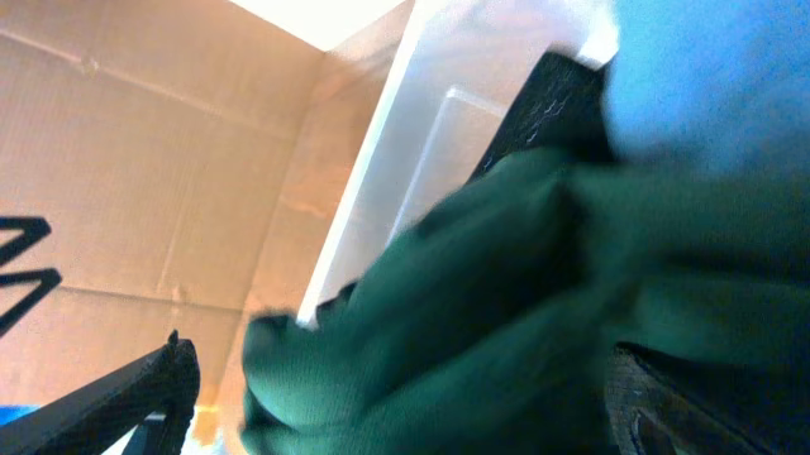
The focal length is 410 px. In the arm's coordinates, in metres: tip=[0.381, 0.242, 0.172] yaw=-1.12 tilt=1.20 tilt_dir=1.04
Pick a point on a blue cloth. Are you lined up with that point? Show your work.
Blue cloth: pixel (706, 100)
Spot straight below the gripper: (505, 384)
Offset right in the image ≈ 0.059 m
Offset up in the image ≈ 0.076 m
Image right, in the arm's axes = (cos(yaw), sin(yaw)) = (cos(-1.12), sin(-1.12)) = (0.436, -0.900)
Image up, in the arm's axes = (-sin(yaw), cos(yaw)) = (0.900, 0.436)
Move = offset right · image right + offset up · image up = 0.059 · (0.436, -0.900) + 0.076 · (0.900, 0.436) = (0.094, -0.020) m
Goal = tip + move = (0.381, 0.242) + (0.094, -0.020) = (0.475, 0.222) m
Length of the move = √(0.094² + (-0.020)²) = 0.096 m
Lined up (within 0.02 m)? 0.096 ≥ 0.02, so no
